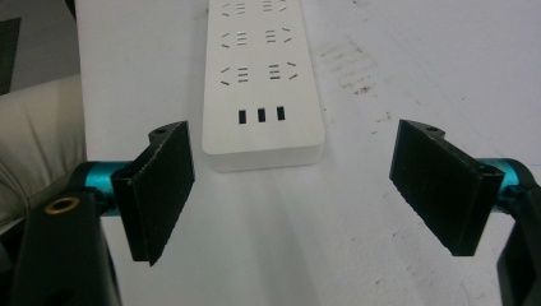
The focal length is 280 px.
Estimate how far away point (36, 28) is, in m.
1.228
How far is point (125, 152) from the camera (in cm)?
22.5
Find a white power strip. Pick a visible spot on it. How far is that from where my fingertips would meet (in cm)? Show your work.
Where the fingertips would meet: at (292, 168), depth ≈ 11.2 cm
White power strip: at (263, 131), depth ≈ 19.2 cm
Ahead = object depth - fingertip depth = 19.2 - 11.2 = 8.0 cm
Right of the fingertips ≈ -1.3 cm
Down from the fingertips ≈ -2.1 cm
Distance = √(ahead² + right² + down²) = √(8.0² + (-1.3)² + (-2.1)²) = 8.4 cm
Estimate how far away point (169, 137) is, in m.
0.093
